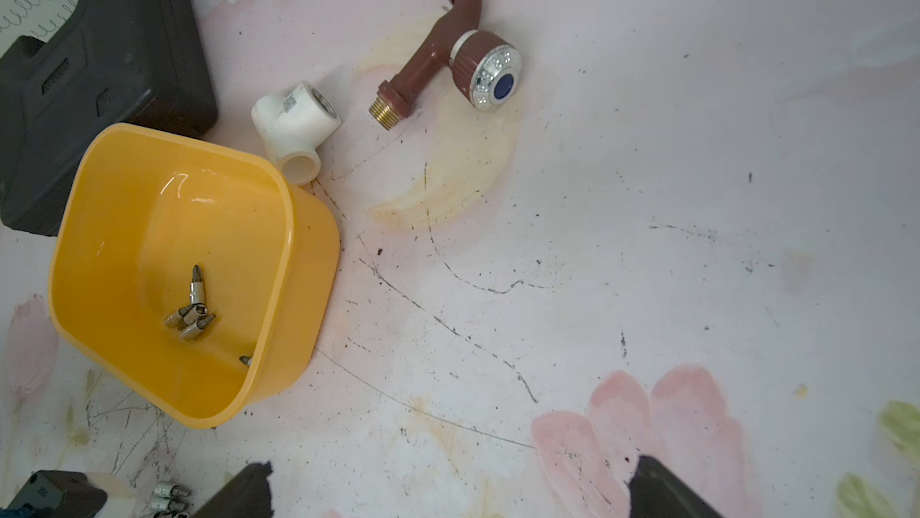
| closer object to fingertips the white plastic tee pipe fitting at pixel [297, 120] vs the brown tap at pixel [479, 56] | The brown tap |
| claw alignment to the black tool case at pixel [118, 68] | Left: 27 cm, up: 8 cm |
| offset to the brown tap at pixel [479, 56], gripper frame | Right: 2 cm, up: 9 cm, forward: 19 cm |
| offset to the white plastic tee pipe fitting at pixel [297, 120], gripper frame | Left: 11 cm, up: 5 cm, forward: 22 cm |
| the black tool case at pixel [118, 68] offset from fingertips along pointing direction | 28 cm |
